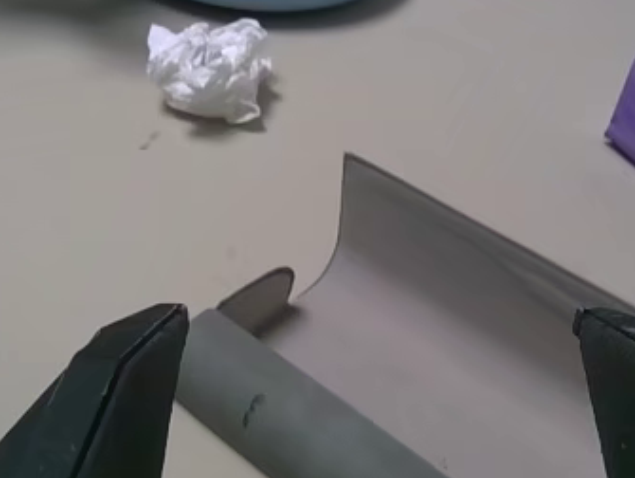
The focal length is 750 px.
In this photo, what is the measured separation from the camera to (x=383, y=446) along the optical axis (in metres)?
0.19

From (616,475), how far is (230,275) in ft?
0.59

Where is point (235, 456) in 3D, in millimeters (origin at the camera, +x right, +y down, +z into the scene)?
(-24, 63, 214)

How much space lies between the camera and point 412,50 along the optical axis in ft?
1.38

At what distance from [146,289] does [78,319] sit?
2.6 centimetres

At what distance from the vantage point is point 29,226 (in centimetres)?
27.8

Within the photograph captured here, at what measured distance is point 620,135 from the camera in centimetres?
35.4

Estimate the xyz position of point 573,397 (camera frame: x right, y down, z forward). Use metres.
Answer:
(0.082, 0.051, 0.241)

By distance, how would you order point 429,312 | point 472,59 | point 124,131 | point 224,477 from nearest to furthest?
1. point 224,477
2. point 429,312
3. point 124,131
4. point 472,59

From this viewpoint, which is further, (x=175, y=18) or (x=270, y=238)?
(x=175, y=18)

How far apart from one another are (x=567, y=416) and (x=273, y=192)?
0.468ft

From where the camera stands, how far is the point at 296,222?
298mm

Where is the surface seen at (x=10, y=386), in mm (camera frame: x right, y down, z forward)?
(-93, 45, 224)

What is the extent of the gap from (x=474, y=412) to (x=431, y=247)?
5.4 centimetres

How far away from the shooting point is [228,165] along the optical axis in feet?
1.05

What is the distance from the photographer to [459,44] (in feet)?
1.42

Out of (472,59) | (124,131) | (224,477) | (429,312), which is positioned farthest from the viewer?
(472,59)

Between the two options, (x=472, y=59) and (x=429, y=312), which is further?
(x=472, y=59)

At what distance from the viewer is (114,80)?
365 millimetres

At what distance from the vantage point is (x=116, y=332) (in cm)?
10.9

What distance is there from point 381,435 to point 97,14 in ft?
1.03

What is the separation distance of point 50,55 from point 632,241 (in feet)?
0.94

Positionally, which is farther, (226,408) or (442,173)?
(442,173)
